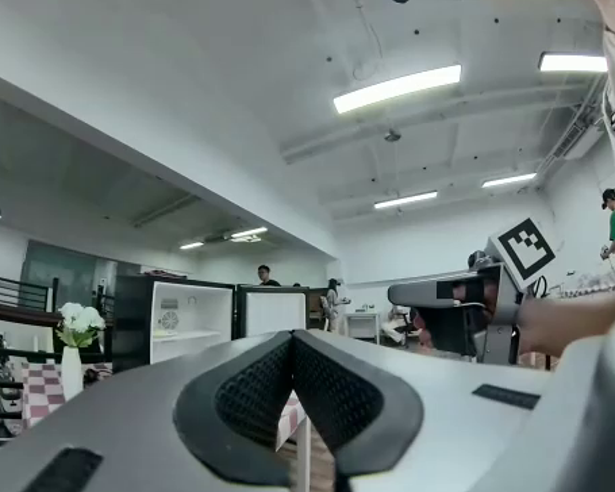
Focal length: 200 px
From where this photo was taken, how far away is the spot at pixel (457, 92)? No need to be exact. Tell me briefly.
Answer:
I'd estimate 2.1 m.
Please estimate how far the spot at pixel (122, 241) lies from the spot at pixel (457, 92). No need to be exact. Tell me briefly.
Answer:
It's about 7.1 m.
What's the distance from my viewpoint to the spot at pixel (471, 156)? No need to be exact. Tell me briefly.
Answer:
Roughly 3.4 m from the viewpoint.
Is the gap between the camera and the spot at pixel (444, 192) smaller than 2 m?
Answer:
No.
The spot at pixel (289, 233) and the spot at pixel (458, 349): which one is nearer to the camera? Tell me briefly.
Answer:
It looks like the spot at pixel (458, 349) is nearer.
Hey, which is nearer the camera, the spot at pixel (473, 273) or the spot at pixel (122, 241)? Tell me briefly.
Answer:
The spot at pixel (473, 273), I think.
